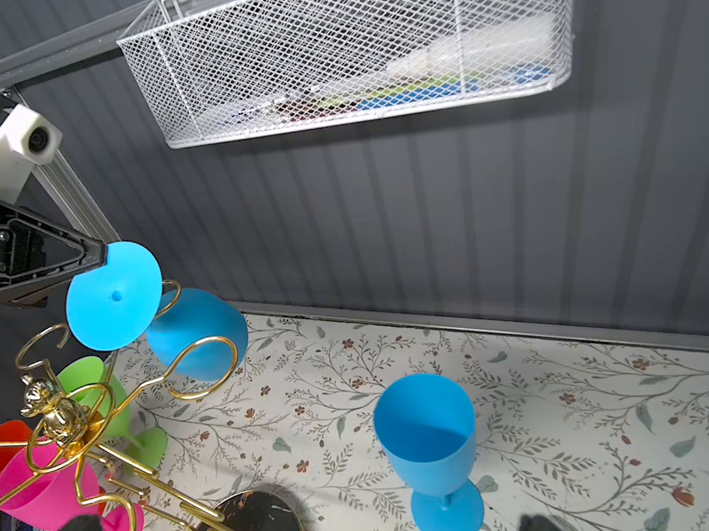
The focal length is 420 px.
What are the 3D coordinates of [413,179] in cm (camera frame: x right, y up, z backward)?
(7.0, 9.9, -54.9)

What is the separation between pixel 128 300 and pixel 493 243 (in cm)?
44.8

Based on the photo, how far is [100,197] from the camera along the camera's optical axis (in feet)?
2.58

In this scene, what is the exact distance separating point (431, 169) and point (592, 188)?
17.1cm

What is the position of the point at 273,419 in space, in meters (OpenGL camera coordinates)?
(-0.120, -0.211, -0.592)

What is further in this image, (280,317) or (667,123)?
(280,317)

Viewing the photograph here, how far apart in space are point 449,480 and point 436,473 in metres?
0.02

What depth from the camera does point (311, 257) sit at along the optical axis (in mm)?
701

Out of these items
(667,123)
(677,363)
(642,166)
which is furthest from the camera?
(677,363)

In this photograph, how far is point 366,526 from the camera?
1.497ft

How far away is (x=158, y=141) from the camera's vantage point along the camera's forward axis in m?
0.65

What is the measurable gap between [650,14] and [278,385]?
567mm

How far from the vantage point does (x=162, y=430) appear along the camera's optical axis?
624 millimetres

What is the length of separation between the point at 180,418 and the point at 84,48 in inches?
20.26

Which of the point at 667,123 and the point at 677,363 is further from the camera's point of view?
the point at 677,363

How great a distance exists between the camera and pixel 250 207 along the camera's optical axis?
67.2 cm

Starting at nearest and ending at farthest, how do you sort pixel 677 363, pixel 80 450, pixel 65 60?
pixel 80 450 → pixel 677 363 → pixel 65 60

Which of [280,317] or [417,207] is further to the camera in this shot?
[280,317]

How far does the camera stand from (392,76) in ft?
1.25

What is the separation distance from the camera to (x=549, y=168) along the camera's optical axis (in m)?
0.49

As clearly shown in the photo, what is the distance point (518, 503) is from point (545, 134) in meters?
0.36

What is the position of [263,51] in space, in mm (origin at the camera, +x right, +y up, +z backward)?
(-83, 177, -383)

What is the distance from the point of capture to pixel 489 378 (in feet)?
1.83
